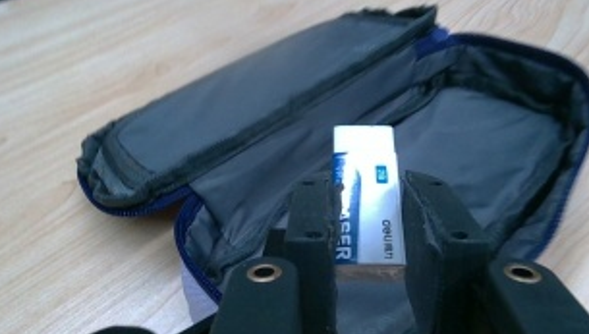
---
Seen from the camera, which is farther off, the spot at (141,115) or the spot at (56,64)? The spot at (56,64)
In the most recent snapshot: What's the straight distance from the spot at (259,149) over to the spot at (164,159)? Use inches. 1.7 inches
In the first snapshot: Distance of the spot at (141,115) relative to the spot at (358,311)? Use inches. 6.5 inches
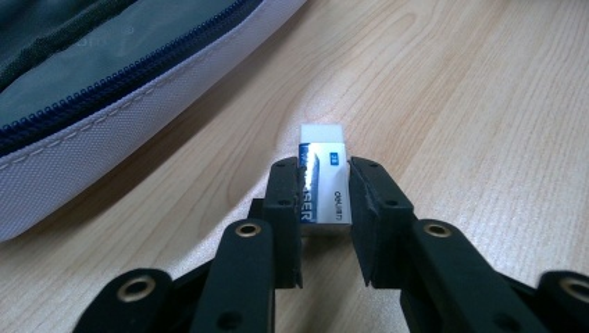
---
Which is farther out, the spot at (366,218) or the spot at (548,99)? The spot at (548,99)
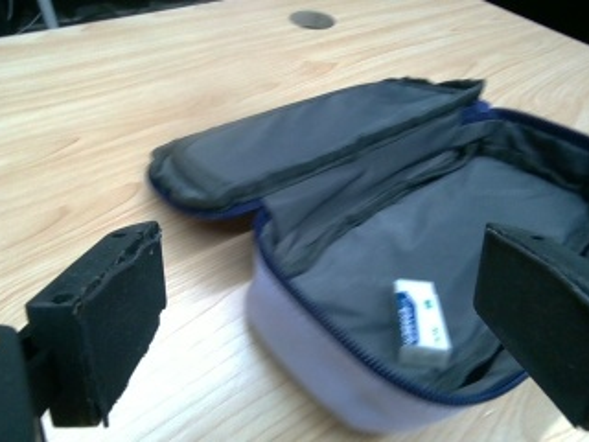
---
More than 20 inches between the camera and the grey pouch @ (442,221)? No
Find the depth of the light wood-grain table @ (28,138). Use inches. 10.4 inches
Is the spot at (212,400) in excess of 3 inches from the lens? Yes
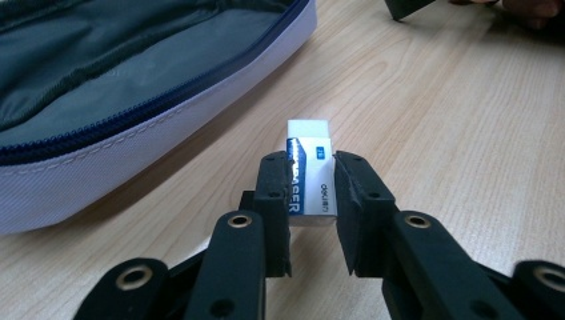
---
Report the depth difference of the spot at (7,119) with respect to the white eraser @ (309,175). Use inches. 1.8 inches
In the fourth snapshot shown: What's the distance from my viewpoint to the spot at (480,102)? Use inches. 7.3 inches
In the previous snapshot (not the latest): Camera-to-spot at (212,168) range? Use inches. 8.5 inches
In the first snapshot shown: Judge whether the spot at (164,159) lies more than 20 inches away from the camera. No
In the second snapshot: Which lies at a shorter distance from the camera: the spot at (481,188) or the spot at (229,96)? The spot at (481,188)
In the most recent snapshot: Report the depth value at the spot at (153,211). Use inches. 5.0 inches
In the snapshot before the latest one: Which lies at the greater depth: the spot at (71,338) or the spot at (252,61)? The spot at (252,61)
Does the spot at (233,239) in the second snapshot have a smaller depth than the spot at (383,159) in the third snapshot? Yes
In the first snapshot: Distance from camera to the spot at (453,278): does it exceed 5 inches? No
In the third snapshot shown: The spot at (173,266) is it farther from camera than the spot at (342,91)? No
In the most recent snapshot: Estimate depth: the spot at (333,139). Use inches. 6.3 inches
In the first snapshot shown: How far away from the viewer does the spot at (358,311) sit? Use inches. 7.1 inches
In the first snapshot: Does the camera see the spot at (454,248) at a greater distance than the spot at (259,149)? No
